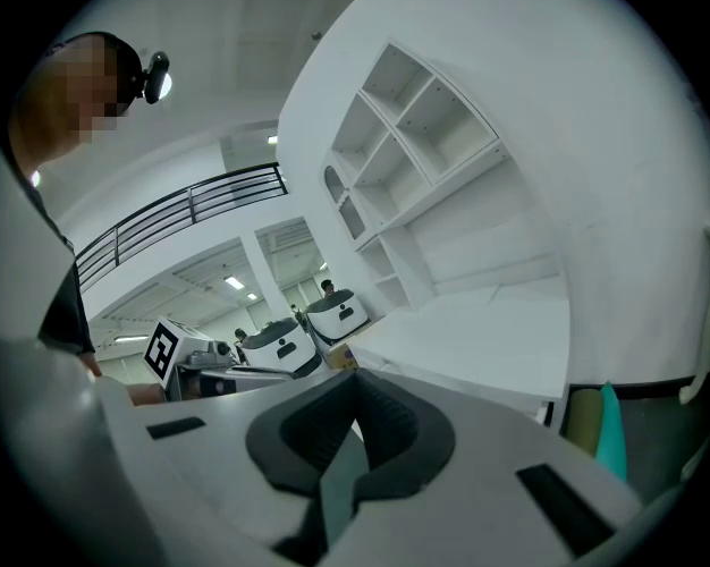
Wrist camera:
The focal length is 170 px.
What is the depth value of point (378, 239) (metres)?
0.95 m

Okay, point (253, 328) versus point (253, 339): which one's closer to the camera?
point (253, 339)

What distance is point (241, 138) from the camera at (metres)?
2.56 m

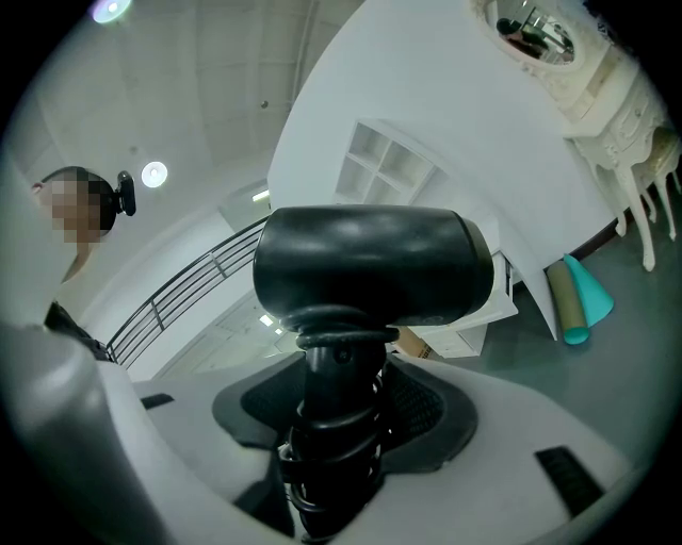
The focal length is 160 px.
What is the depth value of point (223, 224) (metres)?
3.10 m

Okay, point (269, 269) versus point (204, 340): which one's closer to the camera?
point (269, 269)

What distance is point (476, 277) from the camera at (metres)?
0.07 m

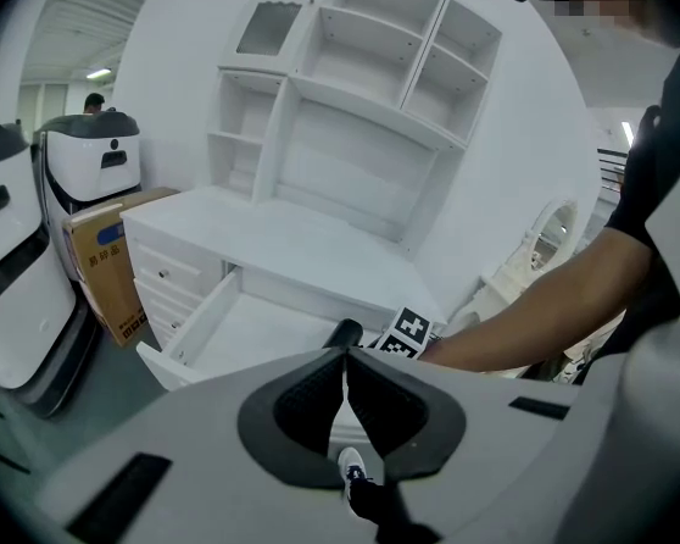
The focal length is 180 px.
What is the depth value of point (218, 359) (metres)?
0.31 m

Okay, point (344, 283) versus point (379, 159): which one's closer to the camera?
point (344, 283)

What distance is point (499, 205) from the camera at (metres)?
0.83 m

